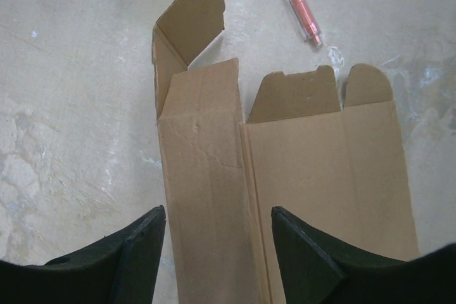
Which way to the box located at 311,159 from the tool tip, left or right? Tell me briefly.
The box located at 311,159? right.
If we only count the gripper's forward direction, how far is the box located at 311,159 from the fingertips? Tell me briefly.
Close to 0.087m.
